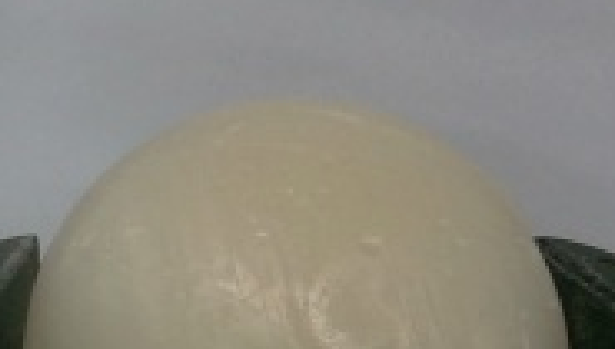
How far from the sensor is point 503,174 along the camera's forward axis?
0.14 metres

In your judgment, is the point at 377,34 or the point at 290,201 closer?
the point at 290,201

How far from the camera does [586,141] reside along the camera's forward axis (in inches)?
5.48

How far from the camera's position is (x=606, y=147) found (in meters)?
0.14

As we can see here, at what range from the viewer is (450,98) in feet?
0.47

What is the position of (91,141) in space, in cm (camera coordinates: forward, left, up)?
(14.1, 4.3, 0.7)

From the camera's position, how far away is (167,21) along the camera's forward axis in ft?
0.50

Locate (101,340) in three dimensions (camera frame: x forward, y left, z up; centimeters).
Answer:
(7.5, 2.2, -1.8)

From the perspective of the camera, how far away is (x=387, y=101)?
0.472 ft

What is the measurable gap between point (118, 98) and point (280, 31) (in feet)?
0.12

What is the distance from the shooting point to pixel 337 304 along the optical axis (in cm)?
7.5

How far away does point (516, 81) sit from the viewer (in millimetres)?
145

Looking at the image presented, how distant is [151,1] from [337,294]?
10.2 centimetres

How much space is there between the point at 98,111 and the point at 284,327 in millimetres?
86

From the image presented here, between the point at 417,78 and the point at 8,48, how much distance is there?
0.281ft

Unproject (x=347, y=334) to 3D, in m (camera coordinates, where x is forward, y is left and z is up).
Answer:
(0.073, -0.004, -0.016)

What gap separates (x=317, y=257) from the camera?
0.252ft

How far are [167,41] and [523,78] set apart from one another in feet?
0.23

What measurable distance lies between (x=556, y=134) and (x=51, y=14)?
106 millimetres

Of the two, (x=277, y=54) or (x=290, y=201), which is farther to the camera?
(x=277, y=54)
